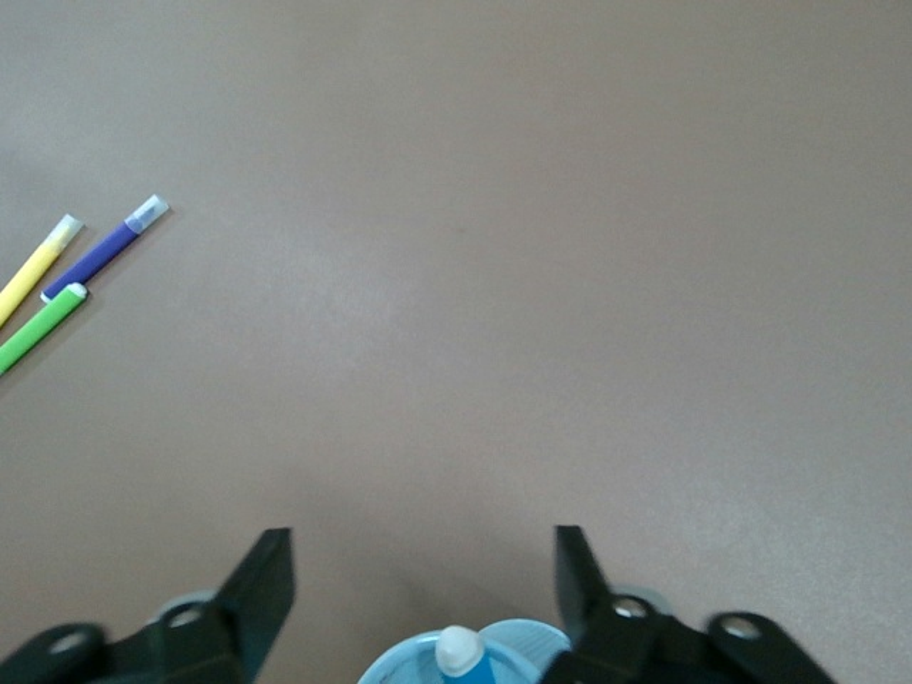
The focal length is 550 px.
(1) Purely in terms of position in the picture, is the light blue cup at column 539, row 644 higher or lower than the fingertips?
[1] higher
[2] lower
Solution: [2]
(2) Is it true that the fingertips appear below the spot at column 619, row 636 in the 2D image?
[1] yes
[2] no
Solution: [2]
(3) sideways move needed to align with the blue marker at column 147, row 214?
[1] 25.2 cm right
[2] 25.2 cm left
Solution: [2]
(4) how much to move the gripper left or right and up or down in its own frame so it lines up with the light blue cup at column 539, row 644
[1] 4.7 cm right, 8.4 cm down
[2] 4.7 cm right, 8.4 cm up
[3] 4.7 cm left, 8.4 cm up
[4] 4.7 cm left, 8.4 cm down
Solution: [1]
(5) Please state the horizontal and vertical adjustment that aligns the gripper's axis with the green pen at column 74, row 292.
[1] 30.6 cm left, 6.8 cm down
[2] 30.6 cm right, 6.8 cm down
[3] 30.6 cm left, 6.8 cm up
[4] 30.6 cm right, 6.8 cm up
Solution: [3]
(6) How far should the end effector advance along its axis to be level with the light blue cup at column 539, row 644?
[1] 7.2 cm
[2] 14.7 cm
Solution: [1]
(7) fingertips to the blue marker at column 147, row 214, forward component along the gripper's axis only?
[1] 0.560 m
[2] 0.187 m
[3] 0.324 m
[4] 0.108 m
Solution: [3]
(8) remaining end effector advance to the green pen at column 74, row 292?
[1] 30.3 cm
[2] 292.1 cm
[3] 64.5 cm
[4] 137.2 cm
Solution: [1]
